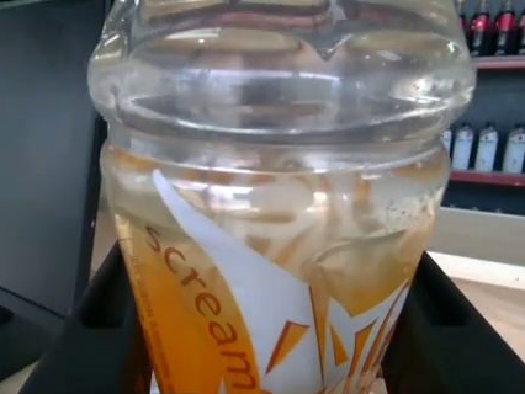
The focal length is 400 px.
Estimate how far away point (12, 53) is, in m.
0.345
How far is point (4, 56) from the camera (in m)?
0.352
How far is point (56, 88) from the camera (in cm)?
31.3
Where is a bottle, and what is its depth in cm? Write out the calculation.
Pixel: (513, 160)
Opposite edges: (510, 172), (522, 124)
Size in pixels = sqrt((522 - 510)^2 + (172 - 124)^2) = 49 px
Actual size: about 19.0 cm
Depth = focal length * actual size / size in pixels = 400 * 19.0 / 49 = 155.1 cm
